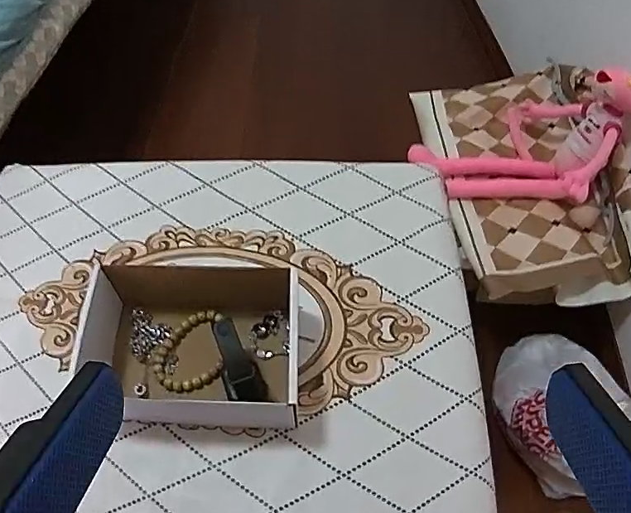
The z-distance from the camera to point (137, 96) is 1.369 metres.
Comparing point (318, 278) with point (188, 403), the nearer to the camera is point (188, 403).
The distance from point (7, 293) to point (149, 178) is 0.216 metres.
The depth of point (368, 57) is 1.476 metres.
From the lens, point (149, 178) is about 0.580 metres away.
The camera is separated from point (7, 293) by 0.487 metres.
Seen from the camera, point (303, 338) lies at a depth of 0.469 metres.
